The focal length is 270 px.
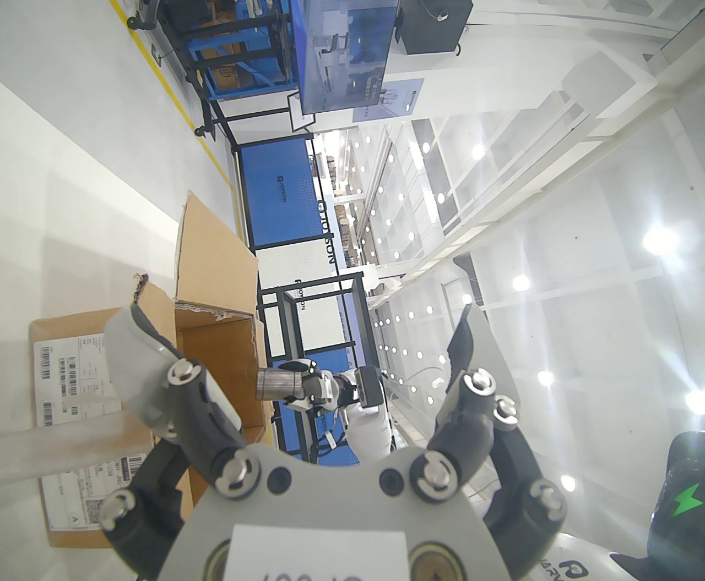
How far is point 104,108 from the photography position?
1228 millimetres

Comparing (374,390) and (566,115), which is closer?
(374,390)

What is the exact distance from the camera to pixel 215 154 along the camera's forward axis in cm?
287.6

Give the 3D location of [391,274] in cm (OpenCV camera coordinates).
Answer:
(108.5, -41.8, 519.8)

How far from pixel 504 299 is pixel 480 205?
1.637 m

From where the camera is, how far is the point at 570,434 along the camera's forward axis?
13.144 ft

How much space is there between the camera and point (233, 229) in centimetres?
310.0

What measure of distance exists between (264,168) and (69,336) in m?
3.897

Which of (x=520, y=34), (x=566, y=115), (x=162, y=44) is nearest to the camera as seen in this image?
(x=162, y=44)

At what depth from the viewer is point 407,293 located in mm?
5731

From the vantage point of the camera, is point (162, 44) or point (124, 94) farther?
point (162, 44)

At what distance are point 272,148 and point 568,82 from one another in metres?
4.414

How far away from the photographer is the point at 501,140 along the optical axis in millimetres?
4170

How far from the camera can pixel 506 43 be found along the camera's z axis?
121.64 inches

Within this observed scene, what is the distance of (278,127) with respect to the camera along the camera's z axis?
348.3 centimetres

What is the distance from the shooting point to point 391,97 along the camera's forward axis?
10.947 feet

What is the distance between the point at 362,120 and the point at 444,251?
2715 millimetres

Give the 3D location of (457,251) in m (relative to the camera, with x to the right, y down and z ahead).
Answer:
(2.361, -0.864, 5.090)

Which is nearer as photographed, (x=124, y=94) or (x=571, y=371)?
(x=124, y=94)

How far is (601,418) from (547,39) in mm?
5472

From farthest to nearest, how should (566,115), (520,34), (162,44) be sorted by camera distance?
(566,115), (520,34), (162,44)

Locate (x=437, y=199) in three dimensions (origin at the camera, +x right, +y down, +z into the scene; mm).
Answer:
(1857, -1780, 4828)

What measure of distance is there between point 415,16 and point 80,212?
12.761 feet
